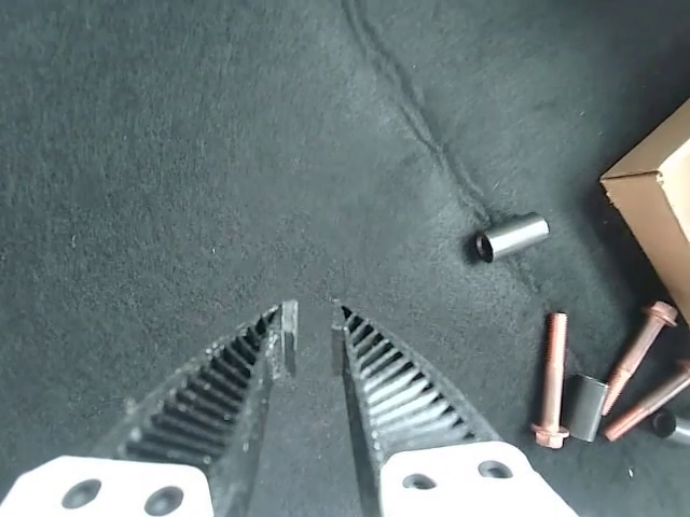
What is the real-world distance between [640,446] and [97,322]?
0.293 metres

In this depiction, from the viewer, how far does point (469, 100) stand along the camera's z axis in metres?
0.250

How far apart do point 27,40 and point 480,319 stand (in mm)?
251

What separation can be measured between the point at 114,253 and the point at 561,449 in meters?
0.250

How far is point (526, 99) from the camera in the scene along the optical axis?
0.253m

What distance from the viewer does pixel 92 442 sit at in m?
0.229

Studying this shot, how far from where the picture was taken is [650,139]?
0.255 meters

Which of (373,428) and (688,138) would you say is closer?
(373,428)

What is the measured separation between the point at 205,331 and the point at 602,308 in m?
0.207

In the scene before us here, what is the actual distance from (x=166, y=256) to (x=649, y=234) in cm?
24.3

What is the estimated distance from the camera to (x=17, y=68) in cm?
21.7

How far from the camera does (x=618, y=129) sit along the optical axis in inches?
10.16

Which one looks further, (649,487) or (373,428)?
(649,487)

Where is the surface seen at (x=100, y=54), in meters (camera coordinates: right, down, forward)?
(-0.105, -0.089, 0.223)

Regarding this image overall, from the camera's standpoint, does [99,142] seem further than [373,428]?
Yes

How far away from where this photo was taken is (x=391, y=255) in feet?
0.811

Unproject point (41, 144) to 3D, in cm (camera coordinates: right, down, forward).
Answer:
(-13.1, -4.8, 22.0)

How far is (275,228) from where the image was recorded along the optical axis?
0.782ft

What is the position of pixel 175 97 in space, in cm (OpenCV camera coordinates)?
(-7.4, -7.2, 22.9)

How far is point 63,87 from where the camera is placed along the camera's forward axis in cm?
22.1

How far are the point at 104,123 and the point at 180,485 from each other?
0.196m
